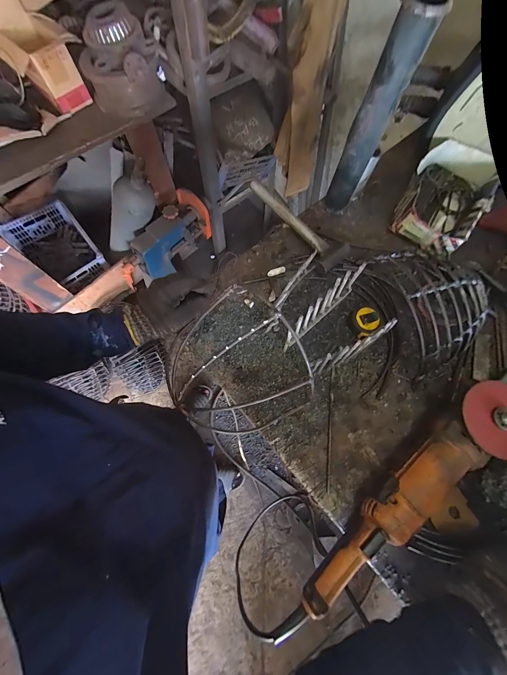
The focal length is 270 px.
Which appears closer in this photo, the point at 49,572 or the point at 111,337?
the point at 49,572

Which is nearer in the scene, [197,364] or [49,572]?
[49,572]

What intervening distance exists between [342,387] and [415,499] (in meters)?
0.180

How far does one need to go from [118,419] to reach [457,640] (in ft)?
1.300

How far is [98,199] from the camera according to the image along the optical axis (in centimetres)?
151.2

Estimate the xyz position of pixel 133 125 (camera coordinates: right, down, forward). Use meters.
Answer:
(-0.383, -0.664, 0.865)

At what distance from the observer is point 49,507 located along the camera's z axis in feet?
0.618

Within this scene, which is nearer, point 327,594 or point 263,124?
point 327,594

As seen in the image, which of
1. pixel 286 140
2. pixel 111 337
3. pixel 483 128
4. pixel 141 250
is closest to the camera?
pixel 111 337

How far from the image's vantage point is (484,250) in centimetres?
56.1

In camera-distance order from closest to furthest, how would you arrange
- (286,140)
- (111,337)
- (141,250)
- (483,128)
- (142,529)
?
(142,529) < (111,337) < (483,128) < (286,140) < (141,250)

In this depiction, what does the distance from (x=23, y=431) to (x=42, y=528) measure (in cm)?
7.2

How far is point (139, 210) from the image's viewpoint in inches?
43.26

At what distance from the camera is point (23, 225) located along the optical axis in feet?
4.243

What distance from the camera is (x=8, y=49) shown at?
2.512 feet

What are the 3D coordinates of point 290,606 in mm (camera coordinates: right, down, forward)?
(140, 1035, 991)

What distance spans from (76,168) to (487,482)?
6.121 ft

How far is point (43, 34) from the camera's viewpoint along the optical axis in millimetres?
843

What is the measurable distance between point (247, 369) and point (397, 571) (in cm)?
35.5

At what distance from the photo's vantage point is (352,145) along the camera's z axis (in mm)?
454

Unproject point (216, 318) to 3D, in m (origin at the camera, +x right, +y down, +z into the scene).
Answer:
(-0.067, -0.031, 0.483)

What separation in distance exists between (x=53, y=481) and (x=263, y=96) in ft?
4.571

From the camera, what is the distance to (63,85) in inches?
32.93
